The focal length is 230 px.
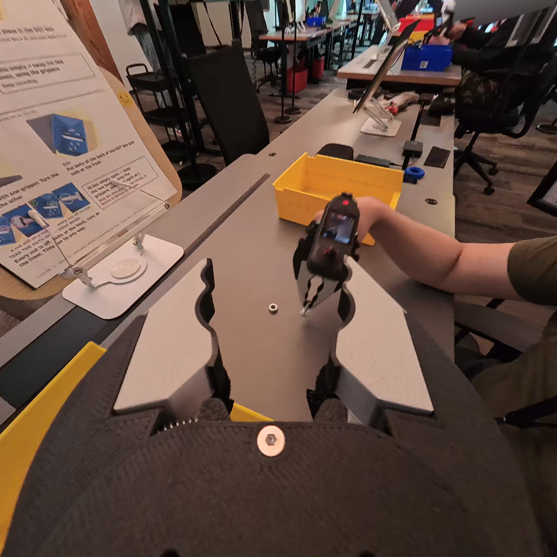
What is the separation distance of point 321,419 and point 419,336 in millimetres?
46

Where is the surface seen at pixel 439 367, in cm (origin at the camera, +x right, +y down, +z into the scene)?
(4.8, 2.6, 6.9)

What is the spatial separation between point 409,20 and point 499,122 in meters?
1.27

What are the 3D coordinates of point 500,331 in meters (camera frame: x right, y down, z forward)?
(0.517, 0.124, 0.545)

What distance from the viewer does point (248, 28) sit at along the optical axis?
387.9 centimetres

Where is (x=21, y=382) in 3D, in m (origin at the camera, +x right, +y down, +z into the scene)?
(-0.422, 0.171, 0.383)

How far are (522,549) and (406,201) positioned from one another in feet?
2.64

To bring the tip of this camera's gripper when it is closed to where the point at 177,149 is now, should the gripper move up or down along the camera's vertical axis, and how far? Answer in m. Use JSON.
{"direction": "up", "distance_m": 1.337}

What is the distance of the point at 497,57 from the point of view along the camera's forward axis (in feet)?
4.53

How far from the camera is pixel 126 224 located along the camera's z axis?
411 millimetres

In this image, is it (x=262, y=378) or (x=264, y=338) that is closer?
(x=262, y=378)

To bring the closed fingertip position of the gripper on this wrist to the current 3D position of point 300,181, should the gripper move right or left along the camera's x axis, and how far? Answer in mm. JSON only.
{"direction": "right", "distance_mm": 68}

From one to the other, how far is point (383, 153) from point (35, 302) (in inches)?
79.39

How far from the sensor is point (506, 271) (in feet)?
1.24

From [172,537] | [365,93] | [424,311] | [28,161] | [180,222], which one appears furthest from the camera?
[365,93]

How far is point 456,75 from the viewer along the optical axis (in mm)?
1438

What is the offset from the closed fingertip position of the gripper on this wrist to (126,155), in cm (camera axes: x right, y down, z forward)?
(-26.5, -20.1, 25.5)

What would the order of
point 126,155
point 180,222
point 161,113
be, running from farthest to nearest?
point 161,113 → point 180,222 → point 126,155

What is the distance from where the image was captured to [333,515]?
0.04 metres

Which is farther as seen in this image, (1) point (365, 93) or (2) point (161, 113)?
(2) point (161, 113)

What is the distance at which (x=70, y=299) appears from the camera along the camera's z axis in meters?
0.48

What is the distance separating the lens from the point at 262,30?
3580mm

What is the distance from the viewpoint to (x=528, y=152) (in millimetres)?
2457

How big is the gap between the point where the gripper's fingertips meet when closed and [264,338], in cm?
30.4

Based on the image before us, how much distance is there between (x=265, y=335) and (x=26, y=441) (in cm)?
32.3

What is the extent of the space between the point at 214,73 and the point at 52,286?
1015 mm

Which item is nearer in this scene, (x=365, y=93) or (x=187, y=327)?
(x=187, y=327)
